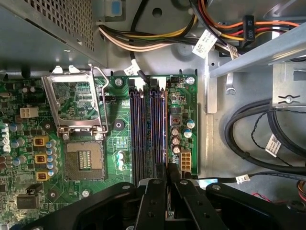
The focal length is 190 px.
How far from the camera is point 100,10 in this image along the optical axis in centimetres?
18.1

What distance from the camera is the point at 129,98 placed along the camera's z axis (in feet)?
0.61

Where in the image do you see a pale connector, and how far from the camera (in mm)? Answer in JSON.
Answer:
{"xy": [185, 161], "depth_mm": 187}

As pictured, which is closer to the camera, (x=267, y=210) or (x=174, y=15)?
(x=267, y=210)

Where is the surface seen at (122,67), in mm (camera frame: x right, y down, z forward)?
(-32, -52, 198)

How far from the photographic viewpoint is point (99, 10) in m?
0.18

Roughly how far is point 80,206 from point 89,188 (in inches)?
4.95

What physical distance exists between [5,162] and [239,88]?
265 mm

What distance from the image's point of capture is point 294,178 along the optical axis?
0.589 feet

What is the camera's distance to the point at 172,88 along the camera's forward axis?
191 mm

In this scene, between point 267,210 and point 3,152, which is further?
point 3,152

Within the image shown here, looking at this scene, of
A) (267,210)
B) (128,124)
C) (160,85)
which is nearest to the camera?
(267,210)

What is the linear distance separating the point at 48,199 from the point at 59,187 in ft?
0.06

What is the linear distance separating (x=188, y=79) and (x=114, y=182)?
13.3 cm

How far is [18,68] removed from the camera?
18.2cm

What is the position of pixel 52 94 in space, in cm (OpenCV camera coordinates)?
(-9.5, -2.1, 17.7)

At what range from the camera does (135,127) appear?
190 mm

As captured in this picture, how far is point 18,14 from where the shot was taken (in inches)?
2.81
